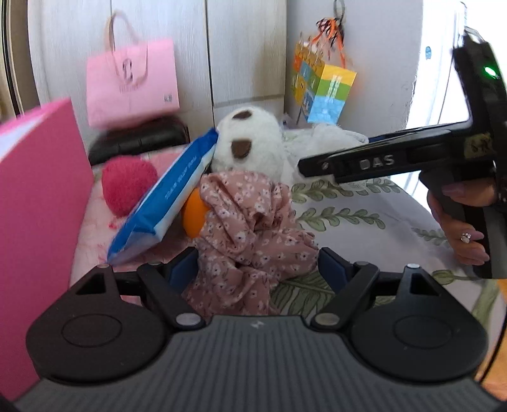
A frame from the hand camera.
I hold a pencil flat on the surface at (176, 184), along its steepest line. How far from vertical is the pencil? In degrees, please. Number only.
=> 41
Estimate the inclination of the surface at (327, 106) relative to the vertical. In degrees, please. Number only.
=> 13
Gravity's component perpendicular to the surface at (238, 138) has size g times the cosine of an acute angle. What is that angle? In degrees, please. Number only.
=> 34
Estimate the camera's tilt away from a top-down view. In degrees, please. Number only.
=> 49
